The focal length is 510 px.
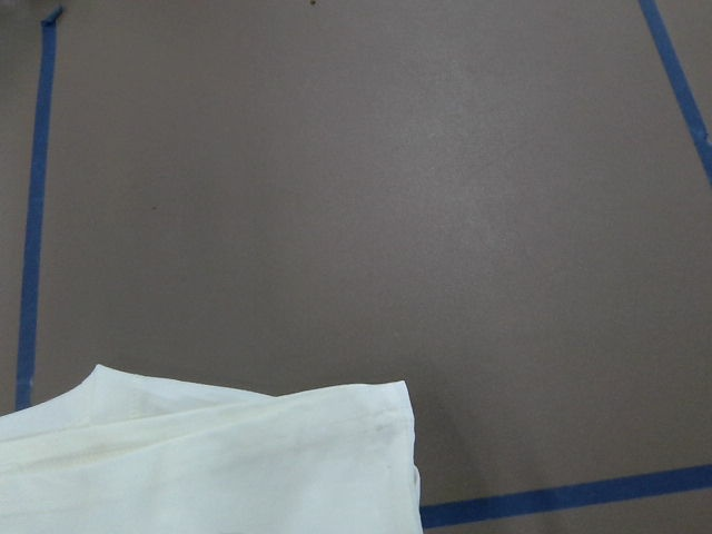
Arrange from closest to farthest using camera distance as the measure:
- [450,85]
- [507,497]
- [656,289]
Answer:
[507,497]
[656,289]
[450,85]

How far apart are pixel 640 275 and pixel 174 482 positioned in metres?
0.265

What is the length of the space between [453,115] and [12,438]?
1.007 feet

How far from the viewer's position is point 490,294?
0.918 ft

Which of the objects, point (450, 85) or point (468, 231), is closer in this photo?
point (468, 231)

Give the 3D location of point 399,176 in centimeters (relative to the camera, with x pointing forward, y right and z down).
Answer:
(30.6, 2.5, -5.3)

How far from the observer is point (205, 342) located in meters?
0.282

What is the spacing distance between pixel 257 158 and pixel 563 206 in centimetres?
18.3

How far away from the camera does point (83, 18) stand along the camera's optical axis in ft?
1.191

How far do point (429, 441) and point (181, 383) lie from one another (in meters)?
0.133

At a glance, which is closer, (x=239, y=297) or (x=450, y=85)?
(x=239, y=297)

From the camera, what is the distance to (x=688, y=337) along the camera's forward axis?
26.5 cm

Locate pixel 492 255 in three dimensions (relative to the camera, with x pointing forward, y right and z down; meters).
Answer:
(0.287, 0.075, -0.006)

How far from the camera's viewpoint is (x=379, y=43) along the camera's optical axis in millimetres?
339

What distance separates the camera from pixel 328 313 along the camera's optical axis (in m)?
0.283

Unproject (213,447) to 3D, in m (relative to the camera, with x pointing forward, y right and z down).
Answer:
(0.261, -0.073, 0.093)

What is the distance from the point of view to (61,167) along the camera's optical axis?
32.4 centimetres

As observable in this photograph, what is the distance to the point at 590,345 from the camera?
267mm

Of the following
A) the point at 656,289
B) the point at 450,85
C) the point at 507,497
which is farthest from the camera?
the point at 450,85

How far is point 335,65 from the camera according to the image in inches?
13.21

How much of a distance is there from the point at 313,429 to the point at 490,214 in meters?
0.153

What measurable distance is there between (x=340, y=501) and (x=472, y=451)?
0.069 m
